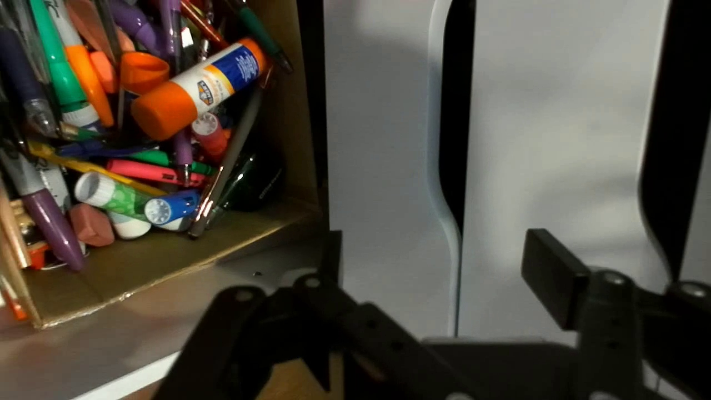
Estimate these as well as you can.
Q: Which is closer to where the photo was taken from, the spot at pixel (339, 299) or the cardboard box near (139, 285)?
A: spot at pixel (339, 299)
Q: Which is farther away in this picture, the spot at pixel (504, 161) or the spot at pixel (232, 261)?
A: spot at pixel (232, 261)
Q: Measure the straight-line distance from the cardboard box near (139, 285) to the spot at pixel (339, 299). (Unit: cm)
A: 18.1
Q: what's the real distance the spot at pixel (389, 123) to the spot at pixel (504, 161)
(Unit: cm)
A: 6.7
